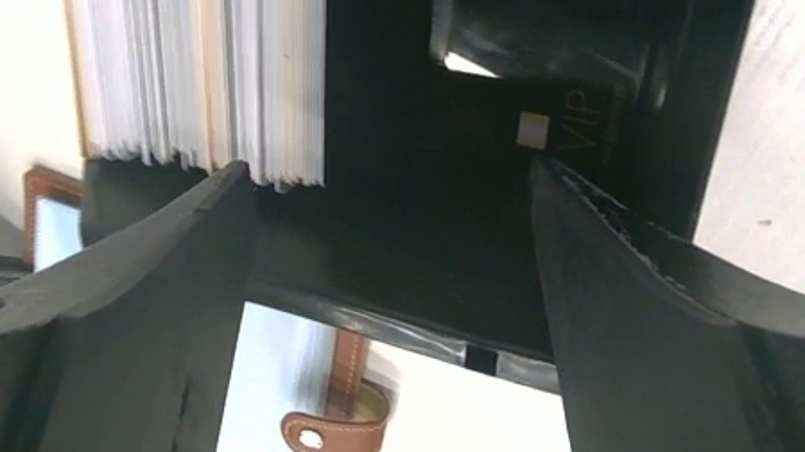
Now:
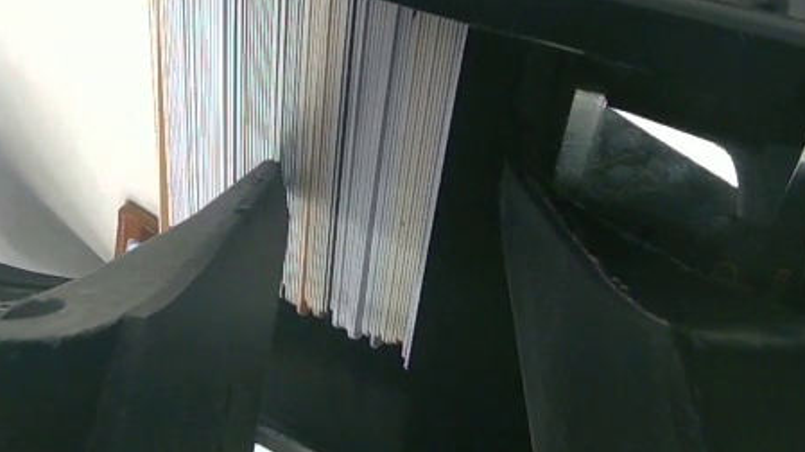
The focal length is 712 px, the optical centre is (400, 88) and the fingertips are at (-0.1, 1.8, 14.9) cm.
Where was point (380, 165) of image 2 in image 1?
[261, 8]
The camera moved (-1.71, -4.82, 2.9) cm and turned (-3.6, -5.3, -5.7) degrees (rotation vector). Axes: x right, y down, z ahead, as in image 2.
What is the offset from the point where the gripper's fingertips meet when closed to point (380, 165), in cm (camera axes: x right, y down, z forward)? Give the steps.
Same point in image 1: (261, 8)
Lens distortion: small
With the camera's turn undone = (261, 8) rotated by (3.6, 5.3, 5.7) degrees = (338, -46)
Disparity in y = -46 - 165 = -211 px
Pixels from centre = -46 - 88 = -134 px
Depth = (focal length * move down - pixels from centre * move ahead) / disparity = (712 * (-4.82) - (-134) * 2.9) / (-211) = (-3431.84 - (-388.6)) / (-211) = -3043.24 / (-211) = 14.4 cm
Right of the camera = (x - centre x) * depth / focal length = (380 - 400) * 14.4 / 712 = -0.4 cm
Down from the camera = (y - centre y) * depth / focal length = (165 - 88) * 14.4 / 712 = 1.6 cm
From the fingertips = (right, down, depth) - fingertips = (-0.4, 1.6, 14.4) - (-0.1, 1.8, 14.9) = (-0.3, -0.2, -0.5) cm
Between the fingers? yes
